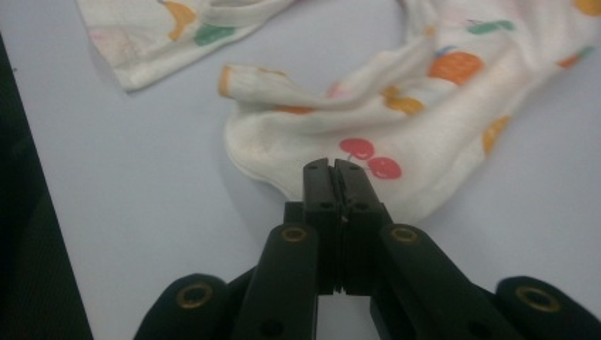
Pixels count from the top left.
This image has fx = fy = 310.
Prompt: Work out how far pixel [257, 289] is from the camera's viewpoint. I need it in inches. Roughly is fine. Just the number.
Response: 2

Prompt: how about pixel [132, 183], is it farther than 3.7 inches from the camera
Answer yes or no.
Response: yes

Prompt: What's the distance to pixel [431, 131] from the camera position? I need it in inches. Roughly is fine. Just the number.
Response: 6

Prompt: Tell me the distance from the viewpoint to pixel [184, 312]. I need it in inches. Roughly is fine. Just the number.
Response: 2

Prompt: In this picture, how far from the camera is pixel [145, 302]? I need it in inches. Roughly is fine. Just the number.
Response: 5

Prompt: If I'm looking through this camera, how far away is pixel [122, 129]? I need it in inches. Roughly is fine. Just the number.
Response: 6

